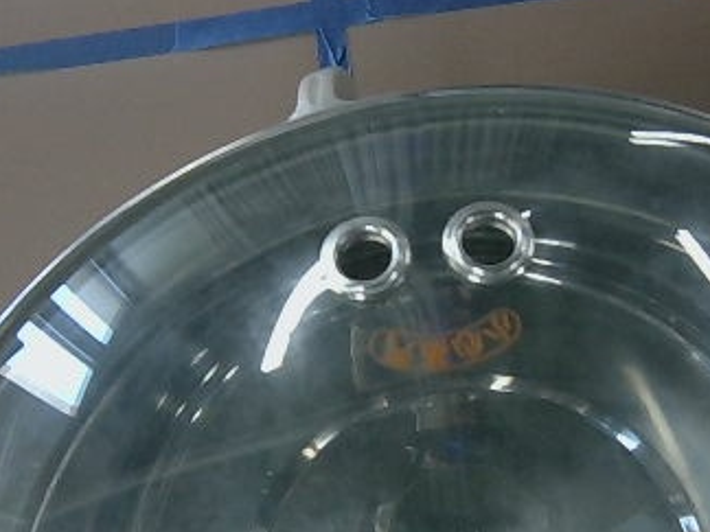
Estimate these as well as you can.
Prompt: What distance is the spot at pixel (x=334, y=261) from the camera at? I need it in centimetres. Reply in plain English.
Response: In camera coordinates, the spot at pixel (x=334, y=261) has a depth of 23.0 centimetres.

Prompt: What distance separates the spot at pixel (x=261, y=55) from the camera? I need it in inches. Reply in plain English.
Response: Along the camera's viewing axis, the spot at pixel (x=261, y=55) is 13.4 inches out.

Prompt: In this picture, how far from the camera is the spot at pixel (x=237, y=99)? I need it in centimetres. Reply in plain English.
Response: The spot at pixel (x=237, y=99) has a depth from the camera of 33.9 centimetres.

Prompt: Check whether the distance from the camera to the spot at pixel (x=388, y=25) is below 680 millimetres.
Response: yes

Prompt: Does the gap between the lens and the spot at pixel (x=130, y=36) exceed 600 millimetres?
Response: no

